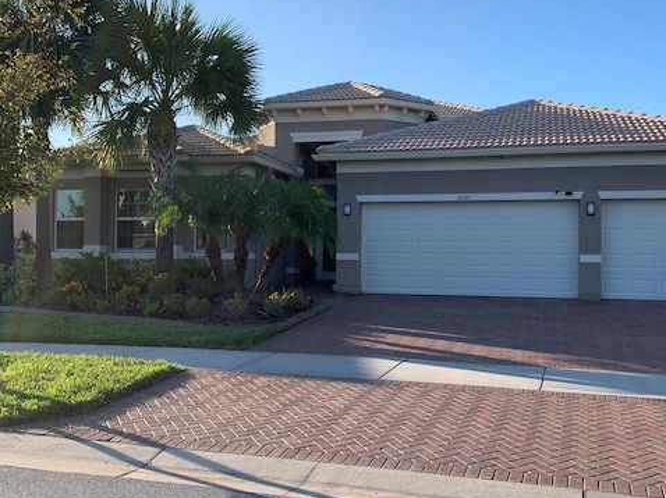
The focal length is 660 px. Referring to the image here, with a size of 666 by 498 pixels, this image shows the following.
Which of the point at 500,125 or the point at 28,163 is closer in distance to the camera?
the point at 28,163

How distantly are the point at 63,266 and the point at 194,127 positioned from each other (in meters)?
8.74

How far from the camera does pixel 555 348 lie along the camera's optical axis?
10.1m

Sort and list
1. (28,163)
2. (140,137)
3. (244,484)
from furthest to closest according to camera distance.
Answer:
(140,137), (28,163), (244,484)

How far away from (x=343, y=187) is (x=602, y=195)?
6.46m

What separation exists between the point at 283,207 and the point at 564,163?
705 centimetres

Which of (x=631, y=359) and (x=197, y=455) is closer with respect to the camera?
(x=197, y=455)

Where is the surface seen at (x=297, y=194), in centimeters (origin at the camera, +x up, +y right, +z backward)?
(110, -70, -1320)

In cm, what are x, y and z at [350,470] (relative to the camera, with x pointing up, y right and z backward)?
(-180, 14, -532)

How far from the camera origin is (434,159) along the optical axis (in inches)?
640

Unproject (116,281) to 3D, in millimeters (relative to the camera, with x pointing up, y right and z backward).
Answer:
(-741, -4886, -15216)

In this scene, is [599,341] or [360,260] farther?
[360,260]

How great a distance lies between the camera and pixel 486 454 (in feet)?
18.1

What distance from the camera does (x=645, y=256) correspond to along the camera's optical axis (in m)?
14.9

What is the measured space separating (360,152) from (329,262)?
5.74 m

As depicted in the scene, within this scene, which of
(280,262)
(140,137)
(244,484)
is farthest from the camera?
(280,262)

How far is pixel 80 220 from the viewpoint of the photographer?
819 inches

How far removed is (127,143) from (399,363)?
912 cm

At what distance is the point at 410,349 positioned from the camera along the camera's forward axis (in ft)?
34.0

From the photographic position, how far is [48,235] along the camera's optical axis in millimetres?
15876

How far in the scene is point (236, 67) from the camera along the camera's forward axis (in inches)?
601

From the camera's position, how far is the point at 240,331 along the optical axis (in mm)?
11483

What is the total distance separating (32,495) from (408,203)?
12711 millimetres
